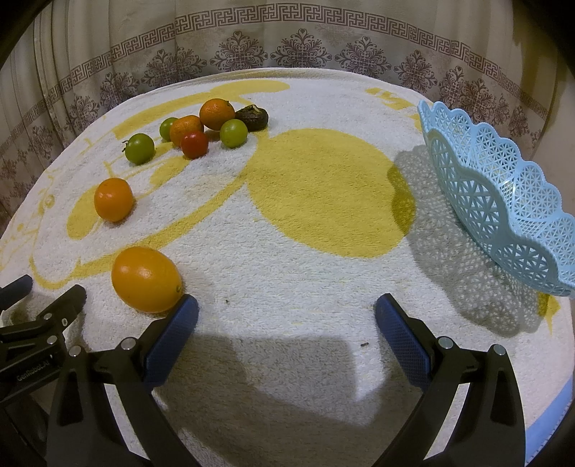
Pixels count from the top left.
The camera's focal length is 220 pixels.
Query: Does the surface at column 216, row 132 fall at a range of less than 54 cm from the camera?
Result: yes
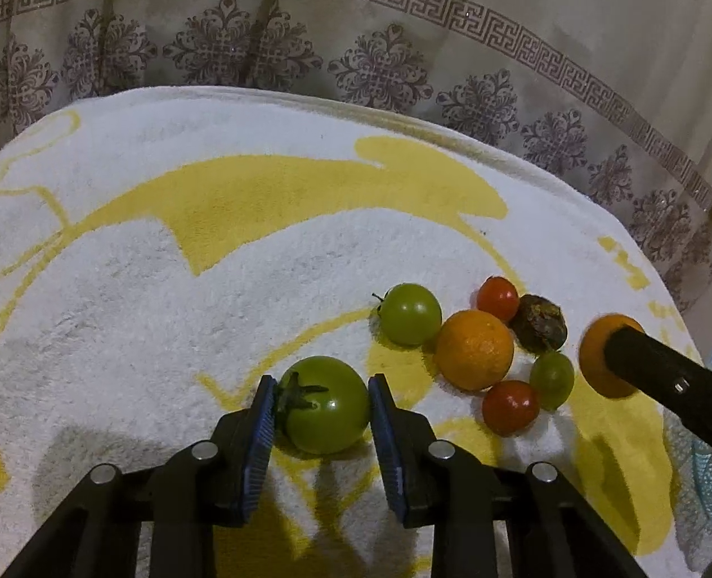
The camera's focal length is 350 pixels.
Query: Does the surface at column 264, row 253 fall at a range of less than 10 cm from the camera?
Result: no
